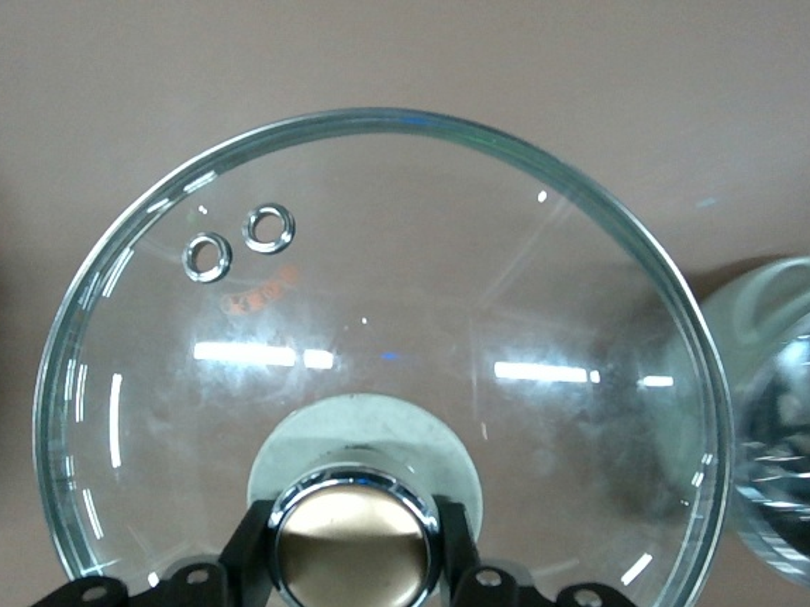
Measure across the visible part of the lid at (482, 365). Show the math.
Real size ≈ 24.3 cm
Edges: (50, 336), (721, 382)
Apparent size = √((721 − 50)² + (382 − 336)²) = 673 px
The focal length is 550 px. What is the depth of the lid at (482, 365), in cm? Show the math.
Distance = focal length × real size / apparent size = 550 × 24.3 / 673 = 19.9 cm
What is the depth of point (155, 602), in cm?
11.4
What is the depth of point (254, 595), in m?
0.133
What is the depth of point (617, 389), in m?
0.209
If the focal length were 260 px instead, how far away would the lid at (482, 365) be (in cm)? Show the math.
Distance = focal length × real size / apparent size = 260 × 24.3 / 673 = 9.4 cm
